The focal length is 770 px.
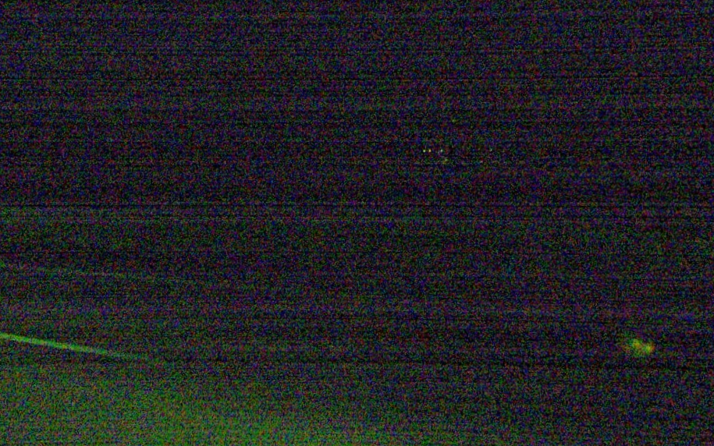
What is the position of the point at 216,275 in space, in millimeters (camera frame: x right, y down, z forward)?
(-2092, 750, 11226)

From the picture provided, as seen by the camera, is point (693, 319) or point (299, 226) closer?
point (693, 319)

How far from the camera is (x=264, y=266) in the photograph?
41.3ft

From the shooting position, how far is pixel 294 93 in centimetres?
4184

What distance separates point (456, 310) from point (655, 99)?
62.0 feet

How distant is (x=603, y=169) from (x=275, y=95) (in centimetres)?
1916

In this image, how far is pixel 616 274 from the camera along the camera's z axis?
469 inches

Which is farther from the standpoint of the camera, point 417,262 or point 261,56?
point 261,56

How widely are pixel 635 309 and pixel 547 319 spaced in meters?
1.30

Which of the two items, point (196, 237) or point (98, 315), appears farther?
point (196, 237)

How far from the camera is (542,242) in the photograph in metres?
12.5

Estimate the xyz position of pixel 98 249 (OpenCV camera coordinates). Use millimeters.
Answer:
(-5130, 535, 14693)

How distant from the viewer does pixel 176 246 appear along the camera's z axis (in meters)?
14.8

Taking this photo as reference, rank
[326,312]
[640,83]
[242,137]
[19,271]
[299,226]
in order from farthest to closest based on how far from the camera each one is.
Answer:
[242,137]
[640,83]
[299,226]
[19,271]
[326,312]

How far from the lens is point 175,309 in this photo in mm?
8432

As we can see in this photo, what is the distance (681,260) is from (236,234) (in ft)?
23.7

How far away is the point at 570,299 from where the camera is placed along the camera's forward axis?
998cm

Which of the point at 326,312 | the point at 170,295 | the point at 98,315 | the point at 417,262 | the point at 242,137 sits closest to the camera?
the point at 98,315

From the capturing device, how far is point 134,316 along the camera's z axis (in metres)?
8.00

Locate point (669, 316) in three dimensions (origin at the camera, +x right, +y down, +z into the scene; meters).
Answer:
(3.17, 0.92, 8.73)

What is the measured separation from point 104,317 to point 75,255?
6226mm

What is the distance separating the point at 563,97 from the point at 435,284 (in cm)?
1770

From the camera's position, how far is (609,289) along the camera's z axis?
434 inches
